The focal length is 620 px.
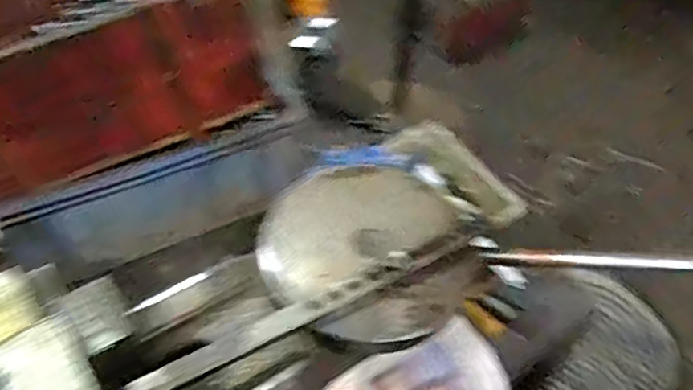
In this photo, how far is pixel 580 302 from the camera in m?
1.458

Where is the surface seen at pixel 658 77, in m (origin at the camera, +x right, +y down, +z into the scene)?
(0.801, -0.301, 1.597)

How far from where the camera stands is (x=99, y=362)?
20.12 inches

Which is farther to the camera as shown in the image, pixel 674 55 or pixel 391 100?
pixel 391 100

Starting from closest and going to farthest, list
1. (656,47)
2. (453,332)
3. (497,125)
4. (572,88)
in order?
(453,332), (656,47), (572,88), (497,125)

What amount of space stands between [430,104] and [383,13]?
302mm

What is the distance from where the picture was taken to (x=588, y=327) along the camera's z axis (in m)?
1.442

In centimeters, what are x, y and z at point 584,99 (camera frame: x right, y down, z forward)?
(67.4, -27.1, 176.1)

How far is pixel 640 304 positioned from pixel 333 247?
1181 millimetres

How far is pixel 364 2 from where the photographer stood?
176.0 cm

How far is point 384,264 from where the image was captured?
21.12 inches

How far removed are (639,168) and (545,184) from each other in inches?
11.86

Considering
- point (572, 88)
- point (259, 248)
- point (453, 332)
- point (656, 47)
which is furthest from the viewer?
point (572, 88)

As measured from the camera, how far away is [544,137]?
6.063 feet

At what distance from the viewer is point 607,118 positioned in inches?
69.91

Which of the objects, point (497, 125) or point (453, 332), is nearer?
point (453, 332)

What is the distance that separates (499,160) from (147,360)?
1631 millimetres

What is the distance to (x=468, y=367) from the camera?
609 mm

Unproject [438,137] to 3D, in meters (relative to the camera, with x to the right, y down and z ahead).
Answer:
(0.116, -0.073, 0.784)

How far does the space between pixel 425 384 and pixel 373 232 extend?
0.160m

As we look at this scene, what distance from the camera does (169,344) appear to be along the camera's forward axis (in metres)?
0.543

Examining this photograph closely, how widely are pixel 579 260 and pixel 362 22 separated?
4.516 feet

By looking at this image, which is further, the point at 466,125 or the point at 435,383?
the point at 466,125
